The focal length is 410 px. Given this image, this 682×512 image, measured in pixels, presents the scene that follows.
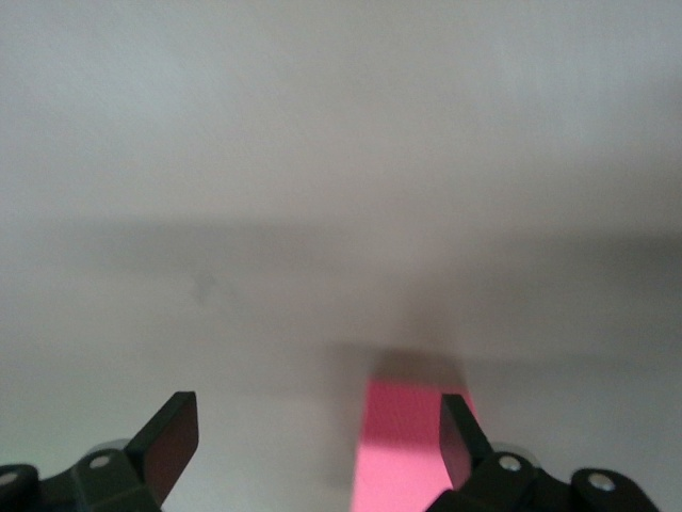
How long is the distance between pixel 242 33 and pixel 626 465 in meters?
0.317

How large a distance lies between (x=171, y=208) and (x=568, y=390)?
24.6 cm

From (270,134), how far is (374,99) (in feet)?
0.187

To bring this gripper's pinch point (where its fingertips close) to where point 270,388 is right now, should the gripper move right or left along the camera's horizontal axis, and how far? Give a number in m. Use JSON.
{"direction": "left", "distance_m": 0.035}

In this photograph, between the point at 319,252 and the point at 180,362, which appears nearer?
the point at 319,252

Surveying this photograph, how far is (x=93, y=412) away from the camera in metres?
0.276

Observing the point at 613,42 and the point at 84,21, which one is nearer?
the point at 613,42

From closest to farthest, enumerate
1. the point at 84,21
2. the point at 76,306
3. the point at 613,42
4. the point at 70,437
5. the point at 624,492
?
the point at 624,492
the point at 613,42
the point at 84,21
the point at 76,306
the point at 70,437

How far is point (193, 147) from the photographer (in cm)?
22.3

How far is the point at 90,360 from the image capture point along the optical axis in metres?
0.266

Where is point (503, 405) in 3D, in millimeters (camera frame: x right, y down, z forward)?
(92, 84, 237)

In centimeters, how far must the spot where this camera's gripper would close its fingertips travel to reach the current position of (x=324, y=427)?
10.0

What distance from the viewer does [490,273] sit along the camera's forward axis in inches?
8.65

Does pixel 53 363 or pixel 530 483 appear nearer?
pixel 530 483

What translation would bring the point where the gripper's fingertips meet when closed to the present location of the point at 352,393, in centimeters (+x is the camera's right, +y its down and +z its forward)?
(1.5, 1.7, 8.3)

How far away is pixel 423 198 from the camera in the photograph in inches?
8.45

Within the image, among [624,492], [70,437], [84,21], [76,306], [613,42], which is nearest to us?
[624,492]

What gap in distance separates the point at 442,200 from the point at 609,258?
9.0cm

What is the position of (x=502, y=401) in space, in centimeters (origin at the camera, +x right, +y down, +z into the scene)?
(9.1, 8.1, 23.7)

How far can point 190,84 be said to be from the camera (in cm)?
21.5

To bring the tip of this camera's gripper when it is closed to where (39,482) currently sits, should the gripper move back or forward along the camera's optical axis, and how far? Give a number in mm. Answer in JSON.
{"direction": "back", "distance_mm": 63}

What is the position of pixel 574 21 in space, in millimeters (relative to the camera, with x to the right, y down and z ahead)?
(105, -109, 187)

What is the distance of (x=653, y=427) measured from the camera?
22.9 cm

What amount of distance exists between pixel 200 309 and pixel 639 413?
0.257 metres

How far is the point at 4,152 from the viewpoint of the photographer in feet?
0.774

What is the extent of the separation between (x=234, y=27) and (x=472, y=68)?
0.391 feet

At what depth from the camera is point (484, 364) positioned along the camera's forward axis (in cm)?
23.3
